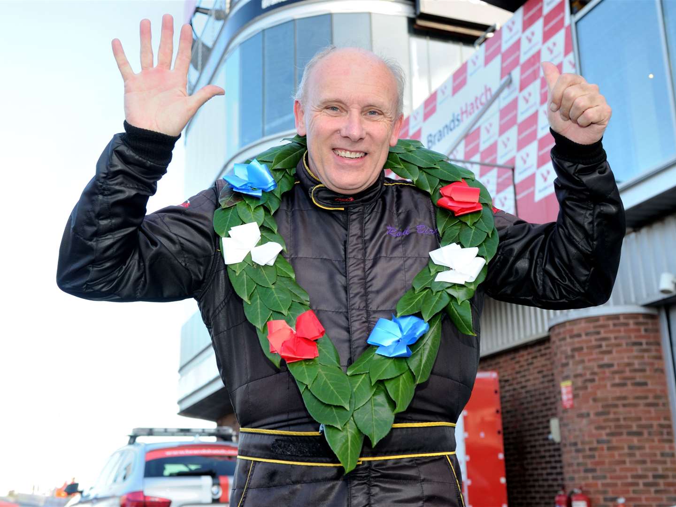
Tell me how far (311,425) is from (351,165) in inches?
30.5

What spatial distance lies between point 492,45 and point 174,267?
11195 mm

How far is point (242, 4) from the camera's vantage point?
2095 centimetres

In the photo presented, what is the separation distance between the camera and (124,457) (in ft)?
24.8

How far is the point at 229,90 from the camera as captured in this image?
21340mm

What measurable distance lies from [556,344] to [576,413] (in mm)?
992

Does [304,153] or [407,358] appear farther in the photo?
[304,153]

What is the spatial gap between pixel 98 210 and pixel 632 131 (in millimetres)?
8021

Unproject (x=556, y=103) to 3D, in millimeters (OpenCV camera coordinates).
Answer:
(597, -409, 2074)

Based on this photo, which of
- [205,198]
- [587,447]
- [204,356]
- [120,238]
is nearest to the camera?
[120,238]

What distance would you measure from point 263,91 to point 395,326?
18.4m

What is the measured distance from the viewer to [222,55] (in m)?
22.1

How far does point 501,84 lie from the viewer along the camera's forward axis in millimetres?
11584

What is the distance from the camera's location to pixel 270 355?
1.99 m

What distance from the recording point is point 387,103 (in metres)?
2.31

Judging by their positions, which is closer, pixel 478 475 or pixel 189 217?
pixel 189 217

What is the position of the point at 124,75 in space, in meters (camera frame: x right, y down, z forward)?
(-0.58, -0.48, 2.06)

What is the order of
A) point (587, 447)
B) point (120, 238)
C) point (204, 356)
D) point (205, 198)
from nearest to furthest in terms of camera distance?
point (120, 238)
point (205, 198)
point (587, 447)
point (204, 356)

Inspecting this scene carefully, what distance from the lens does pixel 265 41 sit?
19898mm

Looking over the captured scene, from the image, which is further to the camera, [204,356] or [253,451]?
[204,356]

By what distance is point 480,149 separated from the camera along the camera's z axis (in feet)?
39.6

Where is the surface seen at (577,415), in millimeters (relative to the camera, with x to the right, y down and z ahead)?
(2844, 1925, 9004)

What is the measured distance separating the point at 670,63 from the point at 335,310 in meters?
7.43
